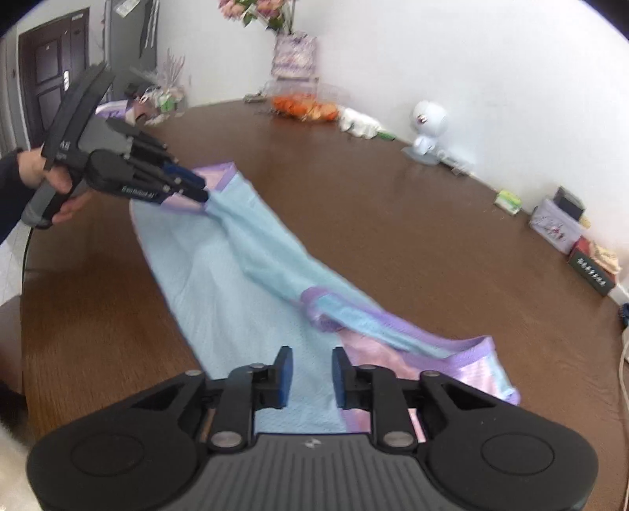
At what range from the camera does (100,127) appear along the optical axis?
0.203 metres

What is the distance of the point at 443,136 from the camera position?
22.63 inches

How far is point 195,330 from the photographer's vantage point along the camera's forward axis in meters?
0.221

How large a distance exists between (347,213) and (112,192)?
0.898 feet

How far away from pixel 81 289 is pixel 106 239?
0.083 meters

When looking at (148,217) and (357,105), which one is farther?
(357,105)

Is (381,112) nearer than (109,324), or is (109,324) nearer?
(109,324)

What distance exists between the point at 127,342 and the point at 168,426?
0.637 feet

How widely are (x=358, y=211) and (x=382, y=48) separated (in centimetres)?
56.8

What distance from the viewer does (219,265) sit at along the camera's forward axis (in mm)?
267

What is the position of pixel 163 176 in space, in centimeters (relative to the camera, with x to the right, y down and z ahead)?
(-14.8, -10.7, 24.9)

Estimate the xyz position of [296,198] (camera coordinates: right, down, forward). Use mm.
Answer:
(-22, -114, 378)

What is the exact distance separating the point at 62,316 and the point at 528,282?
54.7cm

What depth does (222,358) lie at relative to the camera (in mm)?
207

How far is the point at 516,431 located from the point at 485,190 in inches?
23.66

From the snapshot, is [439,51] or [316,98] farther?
[316,98]

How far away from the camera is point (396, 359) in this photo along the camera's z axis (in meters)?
0.212

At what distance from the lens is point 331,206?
37.4 centimetres

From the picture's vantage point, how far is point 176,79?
5.582ft

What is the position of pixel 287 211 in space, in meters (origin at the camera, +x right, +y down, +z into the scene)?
(-0.032, -0.091, 0.355)

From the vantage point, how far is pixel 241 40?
97.8cm

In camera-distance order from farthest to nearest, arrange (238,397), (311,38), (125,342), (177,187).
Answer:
(311,38), (177,187), (125,342), (238,397)

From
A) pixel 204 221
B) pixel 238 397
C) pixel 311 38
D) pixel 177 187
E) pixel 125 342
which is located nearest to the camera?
pixel 238 397
